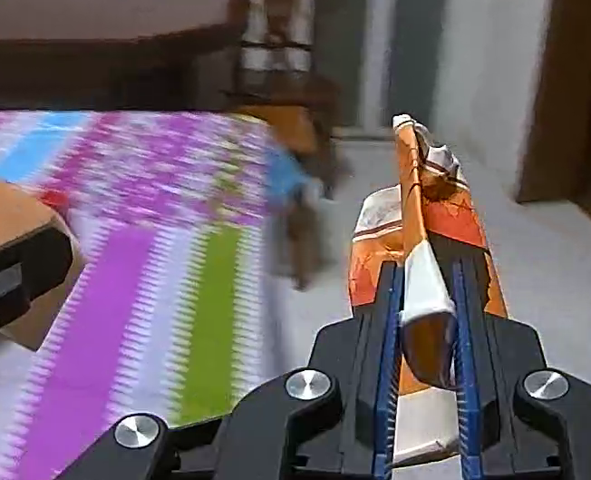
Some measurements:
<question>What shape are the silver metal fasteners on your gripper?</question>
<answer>They are round.</answer>
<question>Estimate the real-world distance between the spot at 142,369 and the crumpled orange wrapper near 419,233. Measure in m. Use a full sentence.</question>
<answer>The distance separating the spot at 142,369 and the crumpled orange wrapper near 419,233 is roughly 0.278 metres.</answer>
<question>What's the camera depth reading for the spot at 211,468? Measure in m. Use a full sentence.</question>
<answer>The distance between the camera and the spot at 211,468 comes out to 0.075 metres.</answer>
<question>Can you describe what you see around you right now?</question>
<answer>My black gripper is holding a crumpled orange and white wrapper in front of a pale floor. To the left is a surface covered with a colorful striped cloth, with part of a tan object at the edge of the view. Wooden furniture, including what looks like a chair, is blurred in the background.</answer>
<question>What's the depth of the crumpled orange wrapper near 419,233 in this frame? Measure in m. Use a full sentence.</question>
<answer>The camera is separated from the crumpled orange wrapper near 419,233 by 0.121 metres.</answer>
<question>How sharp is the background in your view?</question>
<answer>Quite blurry.</answer>
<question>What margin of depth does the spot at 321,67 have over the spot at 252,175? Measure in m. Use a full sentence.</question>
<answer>The spot at 321,67 sits deeper in the scene than the spot at 252,175, by 1.795 metres.</answer>
